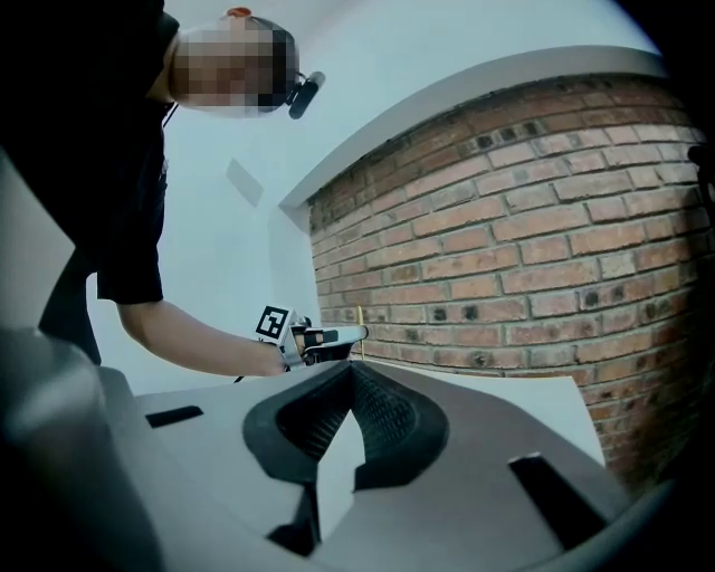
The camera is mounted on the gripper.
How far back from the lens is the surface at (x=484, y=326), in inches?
13.2 inches, roughly.
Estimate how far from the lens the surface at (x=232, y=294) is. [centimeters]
Its depth is about 61.3 centimeters.
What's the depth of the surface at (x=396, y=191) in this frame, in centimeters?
Depth: 47.3 centimeters.
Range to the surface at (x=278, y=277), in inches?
Roughly 25.9 inches from the viewpoint.
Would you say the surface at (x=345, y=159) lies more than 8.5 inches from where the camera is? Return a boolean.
true
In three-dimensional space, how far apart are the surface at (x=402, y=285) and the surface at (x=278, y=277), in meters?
About 0.488 meters apart.
